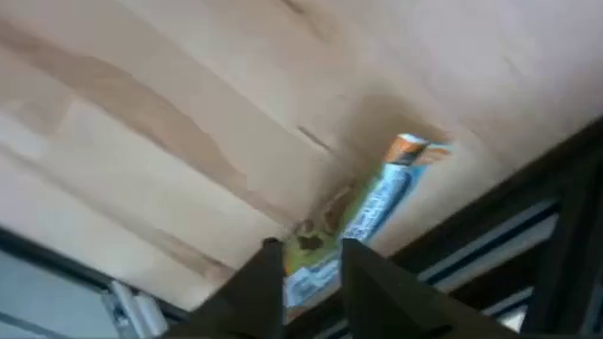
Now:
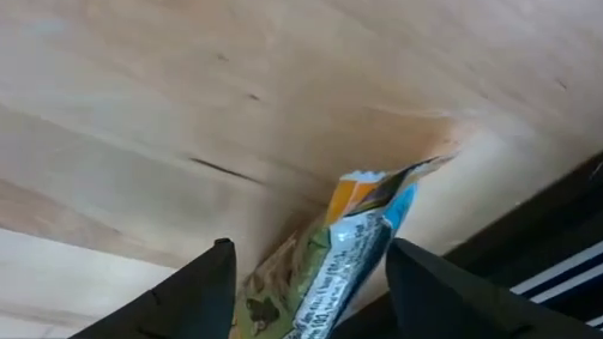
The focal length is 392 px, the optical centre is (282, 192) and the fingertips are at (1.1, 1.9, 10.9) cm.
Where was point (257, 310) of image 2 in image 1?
[305, 243]
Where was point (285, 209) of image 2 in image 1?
[339, 173]
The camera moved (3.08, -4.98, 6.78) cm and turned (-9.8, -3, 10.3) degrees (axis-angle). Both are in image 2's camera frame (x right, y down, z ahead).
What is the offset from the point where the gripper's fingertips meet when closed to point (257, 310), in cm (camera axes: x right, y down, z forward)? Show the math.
In image 1: (305, 243)
Lens distortion: small
Corrected for the turn = (305, 243) rotated by (9.8, 3, -10.3) degrees = (328, 169)
Disparity in y = 169 - 310 = -141 px
Pixels from centre = 169 - 192 = -23 px
Depth = (focal length * move down - pixels from centre * move ahead) / disparity = (392 * (-4.98) - (-23) * 6.78) / (-141) = (-1952.16 - (-155.94)) / (-141) = -1796.22 / (-141) = 12.7 cm
Right of the camera = (x - centre x) * depth / focal length = (257 - 282) * 12.7 / 392 = -0.8 cm
Down from the camera = (y - centre y) * depth / focal length = (310 - 192) * 12.7 / 392 = 3.8 cm
From the fingertips = (right, down, depth) - fingertips = (-0.8, 3.8, 12.7) - (1.1, 1.9, 10.9) = (-1.9, 1.9, 1.8) cm
Would the fingertips close on that exact spot? no
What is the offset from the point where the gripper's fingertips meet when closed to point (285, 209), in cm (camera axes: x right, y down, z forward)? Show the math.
In image 1: (339, 173)
Lens distortion: small
Corrected for the turn = (339, 173) rotated by (9.8, 3, -10.3) degrees = (351, 92)
Disparity in y = 92 - 209 = -117 px
Pixels from centre = 92 - 192 = -100 px
Depth = (focal length * move down - pixels from centre * move ahead) / disparity = (392 * (-4.98) - (-100) * 6.78) / (-117) = (-1952.16 - (-678)) / (-117) = -1274.16 / (-117) = 10.9 cm
Right of the camera = (x - centre x) * depth / focal length = (285 - 282) * 10.9 / 392 = 0.1 cm
Down from the camera = (y - centre y) * depth / focal length = (209 - 192) * 10.9 / 392 = 0.5 cm
From the fingertips = (right, down, depth) - fingertips = (0.1, 0.5, 10.9) - (1.1, 1.9, 10.9) = (-1.0, -1.4, 0.0) cm
Would the fingertips close on that exact spot? maybe
